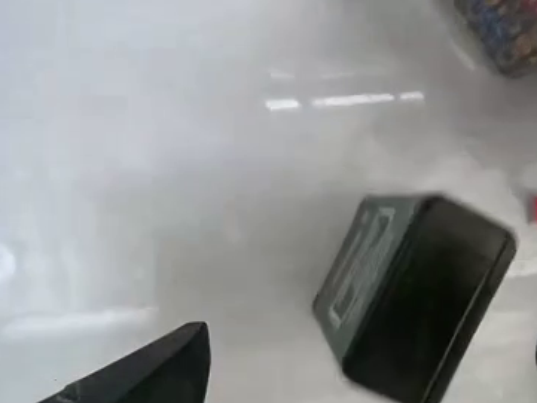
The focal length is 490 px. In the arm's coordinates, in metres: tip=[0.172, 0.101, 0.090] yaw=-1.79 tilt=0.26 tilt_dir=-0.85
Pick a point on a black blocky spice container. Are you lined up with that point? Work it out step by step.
Black blocky spice container: at (415, 298)
Where the gripper would land: (360, 312)
Error right in the image ≈ 0.016 m
Error up in the image ≈ 0.005 m
Image right, in the arm's axes = (cos(yaw), sin(yaw)) = (cos(-1.79), sin(-1.79)) = (-0.217, -0.976)
Image up, in the arm's axes = (-sin(yaw), cos(yaw)) = (0.976, -0.217)
Move = error right × image right + error up × image up = 0.016 × (-0.217, -0.976) + 0.005 × (0.976, -0.217) = (0.001, -0.017) m
New position = tip + move = (0.172, 0.101) + (0.001, -0.017) = (0.173, 0.084) m
Distance to move = √(0.001² + (-0.017)²) = 0.017 m
Lined up (within 0.02 m)? 0.017 < 0.02, so yes
